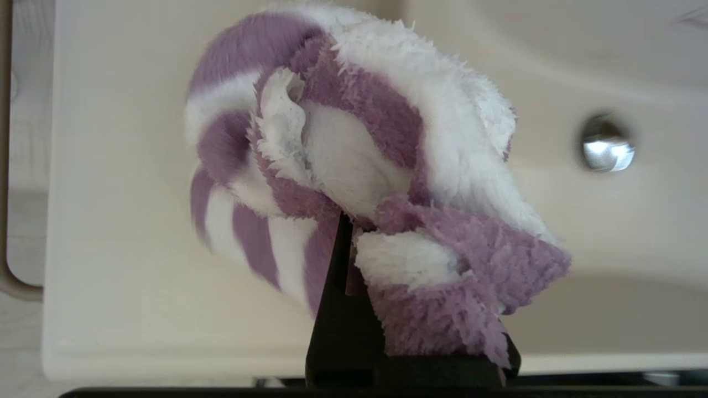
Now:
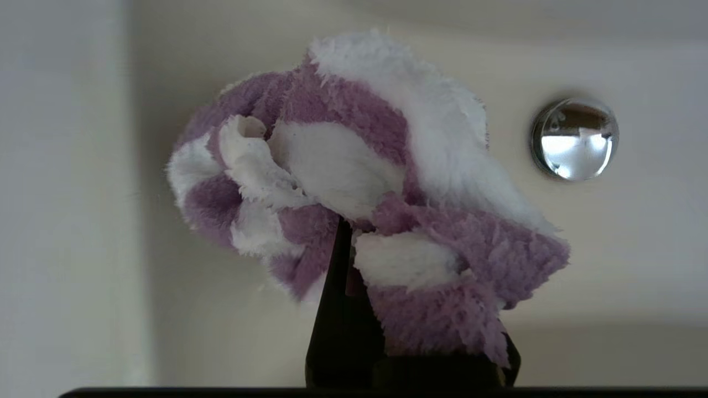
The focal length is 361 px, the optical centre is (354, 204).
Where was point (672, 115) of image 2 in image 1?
[668, 138]
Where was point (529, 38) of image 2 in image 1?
[590, 68]
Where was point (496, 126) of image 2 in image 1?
[560, 126]
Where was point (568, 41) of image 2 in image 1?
[613, 75]
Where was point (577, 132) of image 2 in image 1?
[611, 139]
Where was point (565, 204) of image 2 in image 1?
[596, 190]
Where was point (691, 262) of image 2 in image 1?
[667, 242]
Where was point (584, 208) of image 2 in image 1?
[607, 195]
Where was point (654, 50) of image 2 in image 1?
[662, 91]
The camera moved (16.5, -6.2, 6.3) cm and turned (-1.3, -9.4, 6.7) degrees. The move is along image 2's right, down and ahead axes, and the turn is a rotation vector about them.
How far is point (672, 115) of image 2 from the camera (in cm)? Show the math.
Match in image 1: (668, 138)
Lens distortion: small
With the camera's turn undone = (668, 138) rotated by (1.3, 9.4, -6.7) degrees = (780, 70)
Parallax in x = 780 − 672 = 108 px
Pixels from centre = 780 − 354 = 426 px
Depth = (focal length × move right − pixels from centre × move ahead) / parallax = (361 × 16.5 − 426 × 6.3) / 108 = (5956.5 − 2683.8) / 108 = 3272.7 / 108 = 30.3 cm
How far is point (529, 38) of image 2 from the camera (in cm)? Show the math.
Match in image 1: (590, 68)
Lens distortion: small
With the camera's turn undone = (590, 68) rotated by (1.3, 9.4, -6.7) degrees = (667, 5)
Parallax in x = 667 − 529 = 138 px
Pixels from centre = 667 − 354 = 313 px
Depth = (focal length × move right − pixels from centre × move ahead) / parallax = (361 × 16.5 − 313 × 6.3) / 138 = (5956.5 − 1971.9) / 138 = 3984.6 / 138 = 28.9 cm
